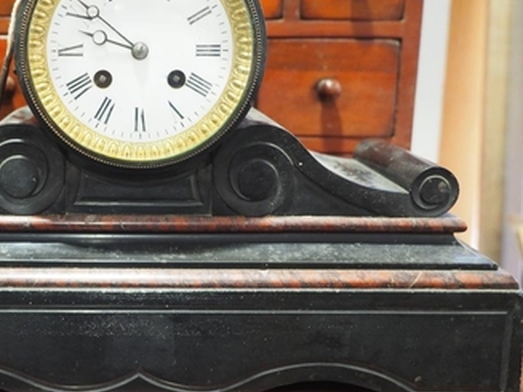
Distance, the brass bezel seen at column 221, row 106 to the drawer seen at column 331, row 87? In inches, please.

The 3D distance between the brass bezel seen at column 221, row 106 and the drawer seen at column 331, row 87 comes to 8.0 inches.

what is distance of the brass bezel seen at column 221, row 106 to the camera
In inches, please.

Along the camera's viewing axis, the brass bezel seen at column 221, row 106 is 27.9 inches out.

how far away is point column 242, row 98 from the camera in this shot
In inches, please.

The distance between the lens and point column 242, row 98 is 27.8 inches.

